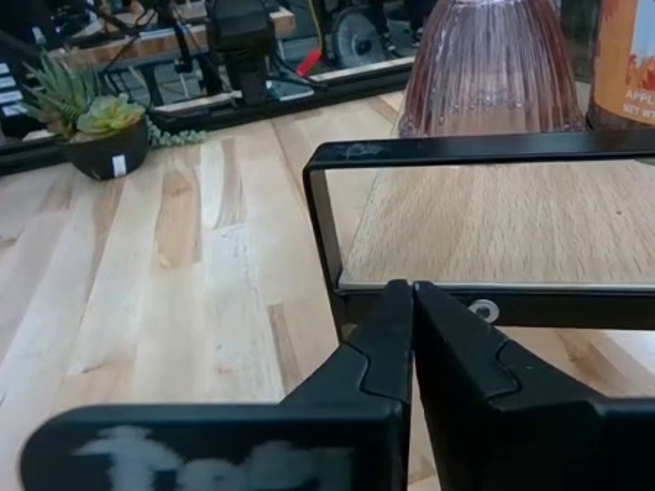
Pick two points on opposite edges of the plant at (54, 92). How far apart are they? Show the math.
True size ≈ 6.9 cm
Edge pixels: (39, 119), (69, 69)
Size in the image = √((69 - 39)² + (119 - 69)²) = 58 px
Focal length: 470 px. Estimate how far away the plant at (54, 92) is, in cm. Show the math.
Distance = focal length · true size / size in the image = 470 · 6.9 / 58 = 55.9 cm
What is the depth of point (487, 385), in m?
0.06
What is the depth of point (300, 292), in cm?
34.6
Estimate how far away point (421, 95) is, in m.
0.18
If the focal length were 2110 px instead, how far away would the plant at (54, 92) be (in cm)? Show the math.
Distance = focal length · true size / size in the image = 2110 · 6.9 / 58 = 251.0 cm
